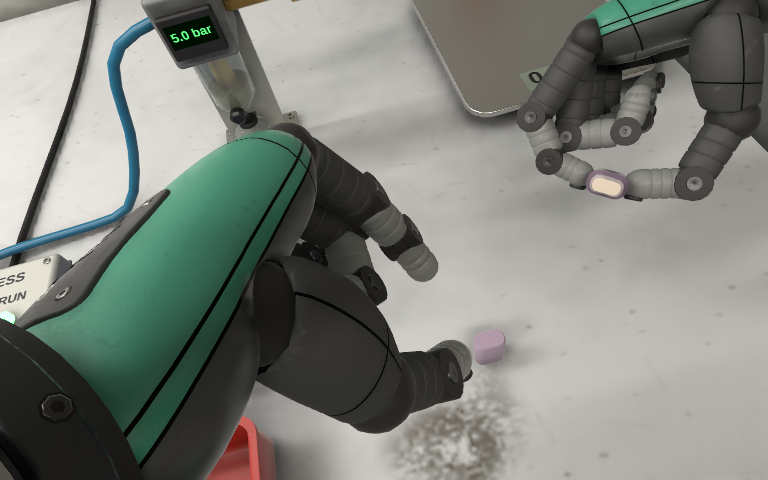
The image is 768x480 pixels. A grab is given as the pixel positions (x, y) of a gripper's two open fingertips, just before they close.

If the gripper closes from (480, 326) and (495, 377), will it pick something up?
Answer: Yes

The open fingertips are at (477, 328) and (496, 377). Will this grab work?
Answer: Yes

